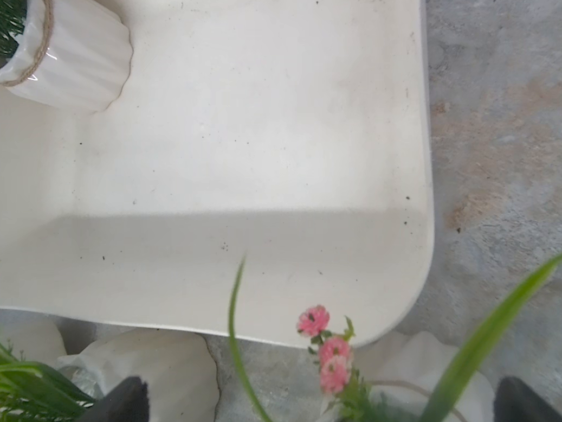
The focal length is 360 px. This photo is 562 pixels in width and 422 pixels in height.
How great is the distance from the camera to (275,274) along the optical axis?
10.14 inches

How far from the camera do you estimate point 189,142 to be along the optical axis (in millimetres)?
296

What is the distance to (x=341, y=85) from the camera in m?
0.237

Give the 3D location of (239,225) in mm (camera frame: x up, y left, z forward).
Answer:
(-9, 28, 272)

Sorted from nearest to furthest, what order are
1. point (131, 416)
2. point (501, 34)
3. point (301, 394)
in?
point (131, 416), point (501, 34), point (301, 394)

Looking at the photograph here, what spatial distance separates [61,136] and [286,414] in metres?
0.297

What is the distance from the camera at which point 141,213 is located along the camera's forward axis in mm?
317

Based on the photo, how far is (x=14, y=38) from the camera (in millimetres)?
268

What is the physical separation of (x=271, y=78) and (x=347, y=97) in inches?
2.36

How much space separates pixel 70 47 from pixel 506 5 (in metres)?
0.301

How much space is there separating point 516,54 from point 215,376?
0.925 feet

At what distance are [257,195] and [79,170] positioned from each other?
0.610ft

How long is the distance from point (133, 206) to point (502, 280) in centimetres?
27.9

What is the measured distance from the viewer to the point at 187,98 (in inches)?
11.77

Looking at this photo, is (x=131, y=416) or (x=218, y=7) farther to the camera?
(x=218, y=7)

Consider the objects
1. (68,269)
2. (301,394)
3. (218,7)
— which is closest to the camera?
(301,394)

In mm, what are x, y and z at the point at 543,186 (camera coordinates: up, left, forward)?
(12, -146, 185)

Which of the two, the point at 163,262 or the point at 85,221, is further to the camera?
the point at 85,221

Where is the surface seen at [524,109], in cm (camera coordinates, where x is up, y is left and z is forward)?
(5.4, -13.9, 18.9)

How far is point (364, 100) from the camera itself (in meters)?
0.230

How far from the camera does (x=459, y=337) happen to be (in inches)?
8.04

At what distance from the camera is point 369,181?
0.746 ft

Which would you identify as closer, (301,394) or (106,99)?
(301,394)
